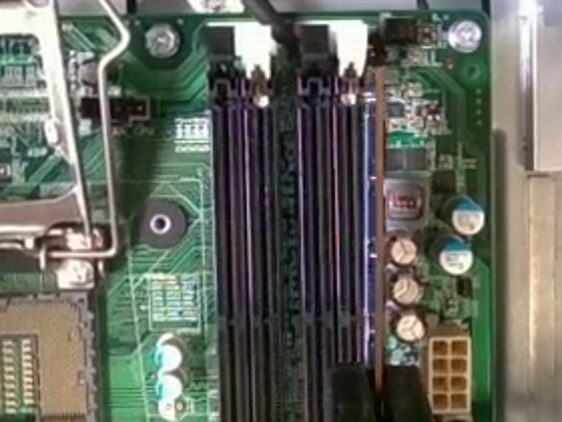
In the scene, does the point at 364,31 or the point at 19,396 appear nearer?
the point at 364,31

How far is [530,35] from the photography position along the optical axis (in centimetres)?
19.3

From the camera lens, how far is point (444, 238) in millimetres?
187

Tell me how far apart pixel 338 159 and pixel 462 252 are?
3.6 centimetres

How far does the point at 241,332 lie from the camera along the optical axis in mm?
190

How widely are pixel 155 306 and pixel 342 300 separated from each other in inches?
1.78

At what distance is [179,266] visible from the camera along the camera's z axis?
19.3 centimetres

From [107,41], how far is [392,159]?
7.2 centimetres

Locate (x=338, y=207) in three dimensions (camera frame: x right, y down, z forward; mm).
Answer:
(14, -1, 186)

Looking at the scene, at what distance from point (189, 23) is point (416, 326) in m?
0.088

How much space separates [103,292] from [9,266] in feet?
0.075

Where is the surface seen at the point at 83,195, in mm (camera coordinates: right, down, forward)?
(-44, -4, 181)

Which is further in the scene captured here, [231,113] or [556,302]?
[556,302]

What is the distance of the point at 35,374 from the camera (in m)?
0.196

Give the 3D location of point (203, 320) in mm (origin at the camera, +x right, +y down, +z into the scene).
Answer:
(-19, 26, 195)

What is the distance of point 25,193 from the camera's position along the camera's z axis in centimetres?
19.1

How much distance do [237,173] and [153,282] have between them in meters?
0.034

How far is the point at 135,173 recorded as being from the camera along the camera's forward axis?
0.626 ft

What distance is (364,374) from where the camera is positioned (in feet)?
0.530

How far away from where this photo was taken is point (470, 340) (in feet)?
0.608
